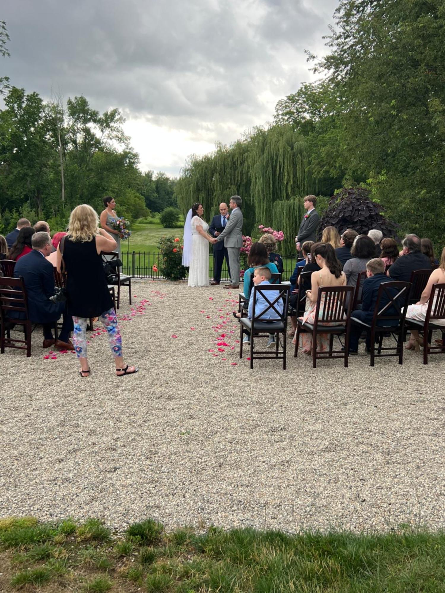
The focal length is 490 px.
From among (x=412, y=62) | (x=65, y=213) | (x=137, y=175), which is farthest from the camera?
(x=137, y=175)

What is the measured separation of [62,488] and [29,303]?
4.05 meters

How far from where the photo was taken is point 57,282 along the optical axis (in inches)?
332

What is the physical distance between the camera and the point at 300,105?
44.7 m

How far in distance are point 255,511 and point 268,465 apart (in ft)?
2.08

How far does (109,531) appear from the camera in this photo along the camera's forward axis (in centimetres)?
312

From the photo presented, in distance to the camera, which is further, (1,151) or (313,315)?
(1,151)

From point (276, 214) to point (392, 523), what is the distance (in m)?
20.9

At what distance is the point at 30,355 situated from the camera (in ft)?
23.6

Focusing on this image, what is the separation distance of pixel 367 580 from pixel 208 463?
1.69m

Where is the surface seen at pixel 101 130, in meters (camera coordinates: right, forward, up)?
(-12.62, 51.50, 17.36)

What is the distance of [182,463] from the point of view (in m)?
4.07

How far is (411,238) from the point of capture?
26.7 ft

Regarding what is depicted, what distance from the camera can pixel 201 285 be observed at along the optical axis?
48.4 feet

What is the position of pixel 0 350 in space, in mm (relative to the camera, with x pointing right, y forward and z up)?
(-3348, 7434, -822)

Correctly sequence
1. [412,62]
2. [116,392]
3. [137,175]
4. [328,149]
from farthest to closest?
[137,175] → [328,149] → [412,62] → [116,392]

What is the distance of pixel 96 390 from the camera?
579 cm

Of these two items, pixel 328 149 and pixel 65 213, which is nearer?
pixel 328 149

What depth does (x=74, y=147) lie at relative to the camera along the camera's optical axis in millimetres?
50875

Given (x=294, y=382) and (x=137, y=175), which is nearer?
(x=294, y=382)

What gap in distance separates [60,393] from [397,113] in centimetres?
1315

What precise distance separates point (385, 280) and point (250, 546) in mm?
4916

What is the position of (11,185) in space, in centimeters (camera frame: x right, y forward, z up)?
(-1900, 4431, 1000)
